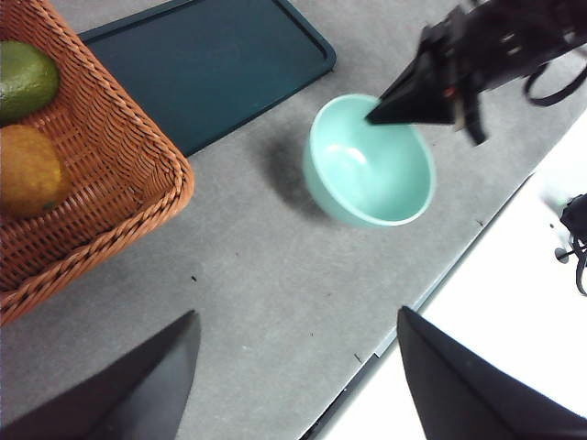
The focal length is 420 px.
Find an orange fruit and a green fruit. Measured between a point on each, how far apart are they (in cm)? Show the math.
Orange fruit: pixel (27, 169), depth: about 29.5 cm
Green fruit: pixel (23, 77), depth: about 31.9 cm
Gap across the image: about 7.6 cm
Depth gap = 31.9 - 29.5 = 2.4 cm
Distance = sqrt(gap across the image^2 + depth gap^2) = sqrt(7.6^2 + 2.4^2) = 8.0 cm
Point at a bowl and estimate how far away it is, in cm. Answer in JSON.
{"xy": [369, 160], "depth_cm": 43.0}
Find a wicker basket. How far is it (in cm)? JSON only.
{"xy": [111, 211], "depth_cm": 34.9}
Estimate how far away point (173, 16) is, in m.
0.458
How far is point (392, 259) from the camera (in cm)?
42.0
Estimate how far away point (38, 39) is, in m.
0.351
